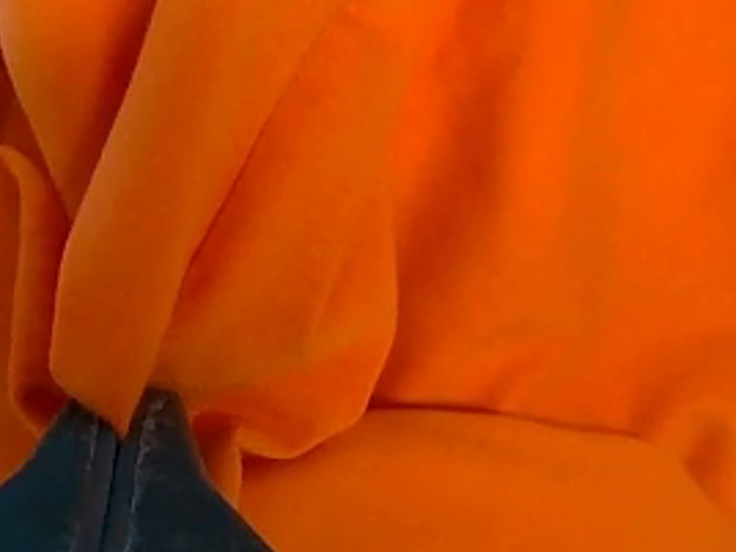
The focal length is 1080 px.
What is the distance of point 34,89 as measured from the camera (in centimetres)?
16.2

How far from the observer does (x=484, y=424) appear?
0.707ft

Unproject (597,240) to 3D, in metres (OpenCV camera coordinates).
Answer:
(0.044, -0.007, 0.222)

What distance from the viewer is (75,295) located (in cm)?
14.6

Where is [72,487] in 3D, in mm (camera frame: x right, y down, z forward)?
(-28, 21, 101)

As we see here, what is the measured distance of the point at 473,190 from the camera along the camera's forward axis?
207 millimetres

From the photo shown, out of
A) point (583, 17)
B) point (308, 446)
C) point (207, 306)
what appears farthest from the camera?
point (583, 17)

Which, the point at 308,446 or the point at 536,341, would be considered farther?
the point at 536,341

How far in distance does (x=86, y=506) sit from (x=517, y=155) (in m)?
0.129

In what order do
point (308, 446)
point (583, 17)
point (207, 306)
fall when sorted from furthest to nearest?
point (583, 17)
point (308, 446)
point (207, 306)

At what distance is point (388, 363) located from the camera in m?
0.208

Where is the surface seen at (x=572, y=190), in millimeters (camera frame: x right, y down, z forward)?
(38, -16, 215)

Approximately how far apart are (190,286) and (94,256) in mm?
19

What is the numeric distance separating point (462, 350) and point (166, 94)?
0.281 ft

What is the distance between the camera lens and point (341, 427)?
19.0 centimetres

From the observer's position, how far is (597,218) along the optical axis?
0.220 meters

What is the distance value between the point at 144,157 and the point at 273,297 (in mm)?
32

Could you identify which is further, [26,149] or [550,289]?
[550,289]

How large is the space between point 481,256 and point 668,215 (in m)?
0.046

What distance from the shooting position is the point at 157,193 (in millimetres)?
149

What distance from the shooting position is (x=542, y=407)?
8.93 inches
